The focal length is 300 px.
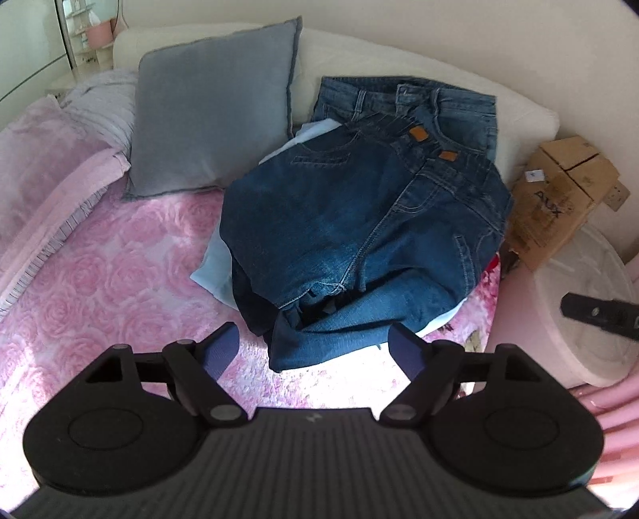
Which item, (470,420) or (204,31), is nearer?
(470,420)

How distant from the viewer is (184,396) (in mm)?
69

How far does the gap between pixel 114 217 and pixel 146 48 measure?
25.77 inches

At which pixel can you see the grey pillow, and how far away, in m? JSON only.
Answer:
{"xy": [211, 119], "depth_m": 0.533}

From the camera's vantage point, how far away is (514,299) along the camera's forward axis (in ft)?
1.923

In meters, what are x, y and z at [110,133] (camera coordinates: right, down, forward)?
(-0.501, -0.300, 0.554)

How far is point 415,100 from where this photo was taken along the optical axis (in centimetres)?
48.2

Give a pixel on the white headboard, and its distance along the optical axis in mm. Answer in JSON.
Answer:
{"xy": [399, 55], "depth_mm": 530}

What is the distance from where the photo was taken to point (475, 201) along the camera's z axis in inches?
15.20

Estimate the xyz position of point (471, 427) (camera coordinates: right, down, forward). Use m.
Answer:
(0.034, 0.037, 0.050)

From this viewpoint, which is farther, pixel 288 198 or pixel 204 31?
pixel 204 31

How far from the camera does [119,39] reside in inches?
29.78

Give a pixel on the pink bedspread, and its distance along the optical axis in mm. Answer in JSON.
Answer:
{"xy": [119, 288], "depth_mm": 491}

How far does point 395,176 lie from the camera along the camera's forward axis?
0.397 metres

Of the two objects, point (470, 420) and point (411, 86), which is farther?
point (411, 86)

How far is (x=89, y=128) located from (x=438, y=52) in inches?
34.61

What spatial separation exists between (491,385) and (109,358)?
0.115 meters

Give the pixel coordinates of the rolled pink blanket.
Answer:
[43, 168]

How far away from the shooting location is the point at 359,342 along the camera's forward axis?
0.367m

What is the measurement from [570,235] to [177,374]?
0.600 metres

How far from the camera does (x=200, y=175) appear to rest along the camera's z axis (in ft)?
1.893
